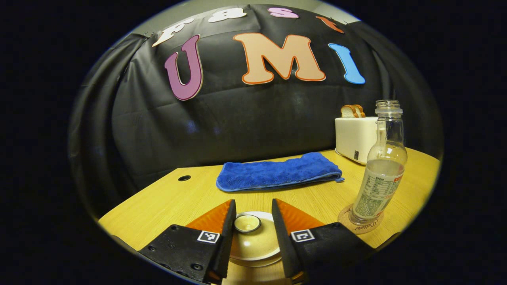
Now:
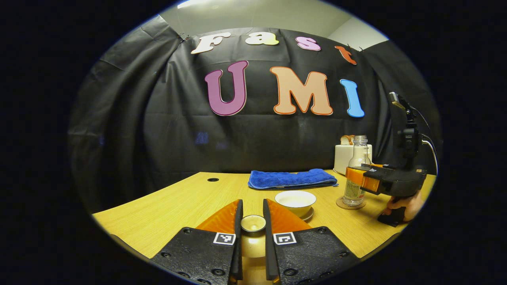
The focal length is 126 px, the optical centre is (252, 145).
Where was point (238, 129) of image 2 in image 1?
[204, 112]
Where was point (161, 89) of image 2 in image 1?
[124, 89]
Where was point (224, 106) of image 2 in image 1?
[184, 89]
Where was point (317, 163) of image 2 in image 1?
[312, 143]
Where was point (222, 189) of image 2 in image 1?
[187, 192]
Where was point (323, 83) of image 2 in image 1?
[307, 46]
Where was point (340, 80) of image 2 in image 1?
[329, 44]
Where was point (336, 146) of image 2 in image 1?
[336, 120]
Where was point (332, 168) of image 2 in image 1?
[333, 147]
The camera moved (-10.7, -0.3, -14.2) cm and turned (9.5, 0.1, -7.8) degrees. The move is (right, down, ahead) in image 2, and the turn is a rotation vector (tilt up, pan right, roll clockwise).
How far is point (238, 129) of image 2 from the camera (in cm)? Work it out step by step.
Same point in image 1: (204, 112)
Lens distortion: too large to triangulate
Depth ≈ 63.8 cm
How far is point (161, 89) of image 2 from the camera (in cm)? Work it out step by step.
Same point in image 1: (124, 89)
Lens distortion: too large to triangulate
Depth ≈ 52.4 cm
